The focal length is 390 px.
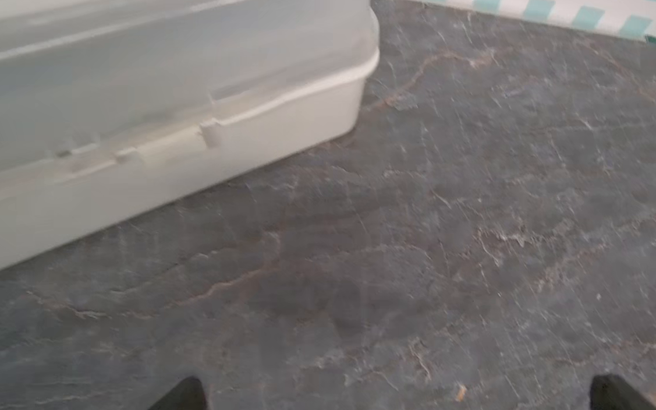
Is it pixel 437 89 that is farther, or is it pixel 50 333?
pixel 437 89

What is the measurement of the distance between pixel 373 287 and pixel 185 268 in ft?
0.378

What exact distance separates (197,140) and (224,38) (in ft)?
0.172

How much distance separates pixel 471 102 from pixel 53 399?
1.066 ft

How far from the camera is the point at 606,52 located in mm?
350

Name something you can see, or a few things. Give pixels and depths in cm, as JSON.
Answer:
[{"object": "white lidded case", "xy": [71, 55], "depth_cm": 17.2}]

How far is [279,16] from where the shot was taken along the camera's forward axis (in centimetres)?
19.3

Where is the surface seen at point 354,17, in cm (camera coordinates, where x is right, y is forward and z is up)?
(1.6, 21.1, 9.7)

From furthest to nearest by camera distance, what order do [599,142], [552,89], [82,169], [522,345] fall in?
[552,89], [599,142], [522,345], [82,169]

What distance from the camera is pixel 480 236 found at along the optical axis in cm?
26.6

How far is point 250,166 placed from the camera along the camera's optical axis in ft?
0.910

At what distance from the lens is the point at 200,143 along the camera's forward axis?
0.221 m

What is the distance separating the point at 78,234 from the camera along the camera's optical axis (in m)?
0.259

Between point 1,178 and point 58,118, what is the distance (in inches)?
1.40

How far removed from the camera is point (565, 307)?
9.61 inches

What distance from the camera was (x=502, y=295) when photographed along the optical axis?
0.814 feet

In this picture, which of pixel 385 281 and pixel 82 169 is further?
pixel 385 281

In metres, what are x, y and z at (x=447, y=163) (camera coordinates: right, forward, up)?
(0.095, 0.291, 0.030)
